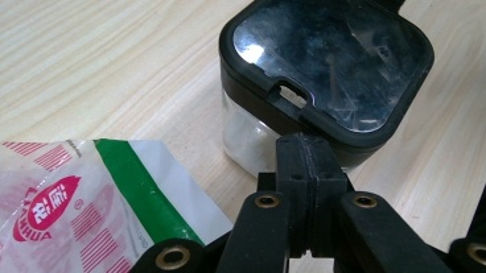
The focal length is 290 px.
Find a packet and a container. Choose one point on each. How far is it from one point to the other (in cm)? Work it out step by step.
Packet: at (102, 197), depth ~ 10.4 cm
Container: at (328, 61), depth ~ 10.8 cm
Gap across the image ~ 9.7 cm
Depth gap = 10.8 - 10.4 = 0.4 cm
Total distance = sqrt(gap across the image**2 + depth gap**2) = sqrt(9.7**2 + 0.4**2) = 9.7 cm
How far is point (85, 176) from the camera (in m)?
0.111
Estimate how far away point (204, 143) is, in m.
0.181
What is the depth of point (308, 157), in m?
0.086
